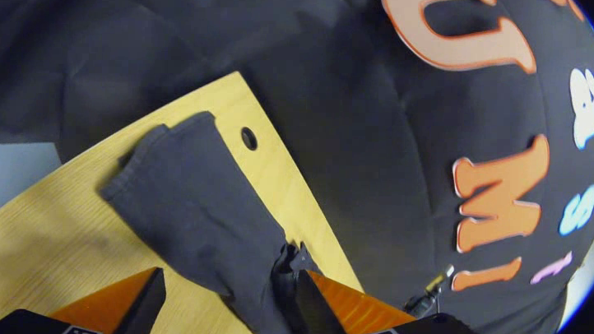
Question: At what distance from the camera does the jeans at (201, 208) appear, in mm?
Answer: 318

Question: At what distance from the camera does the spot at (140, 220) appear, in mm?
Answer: 228

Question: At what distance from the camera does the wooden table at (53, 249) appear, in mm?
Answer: 135

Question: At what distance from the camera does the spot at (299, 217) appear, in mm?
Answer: 612

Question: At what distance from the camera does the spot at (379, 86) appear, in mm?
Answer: 580

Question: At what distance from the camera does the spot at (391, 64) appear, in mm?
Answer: 542

